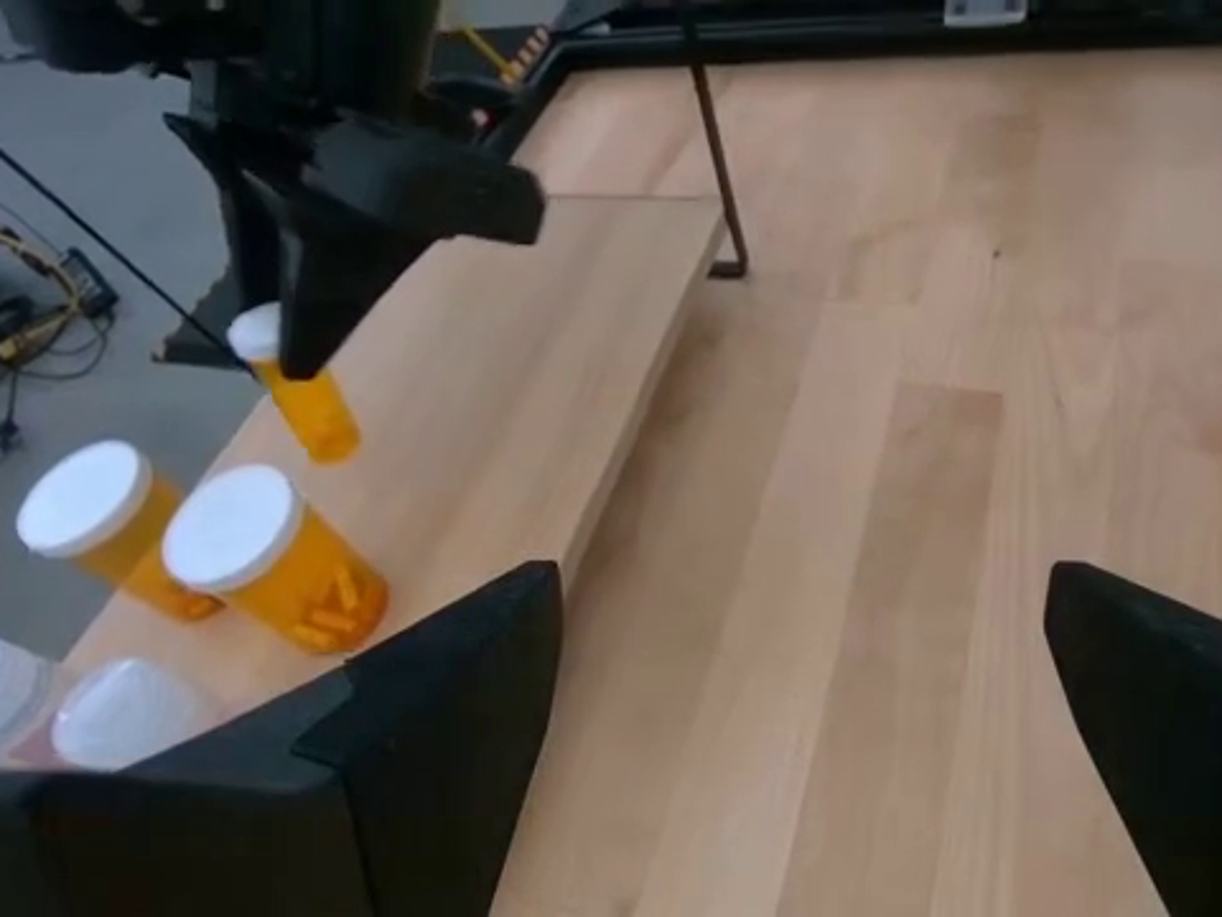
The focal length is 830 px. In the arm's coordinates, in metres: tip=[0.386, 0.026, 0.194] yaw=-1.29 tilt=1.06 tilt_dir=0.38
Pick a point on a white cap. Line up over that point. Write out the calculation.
White cap: at (85, 500)
Where the gripper would land: below the image
Offset right in the image ≈ -0.253 m
Offset up in the image ≈ 0.118 m
Image right, in the arm's axes = (cos(yaw), sin(yaw)) = (cos(-1.29), sin(-1.29)) = (0.277, -0.961)
Image up, in the arm's axes = (-sin(yaw), cos(yaw)) = (0.961, 0.277)
Move = offset right × image right + offset up × image up = -0.253 × (0.277, -0.961) + 0.118 × (0.961, 0.277) = (0.043, 0.276) m
Target = tip + move = (0.386, 0.026) + (0.043, 0.276) = (0.429, 0.302) m
Distance to move = √(0.043² + 0.276²) = 0.279 m
Lined up already (within 0.02 m)? 0.279 ≥ 0.02, so no
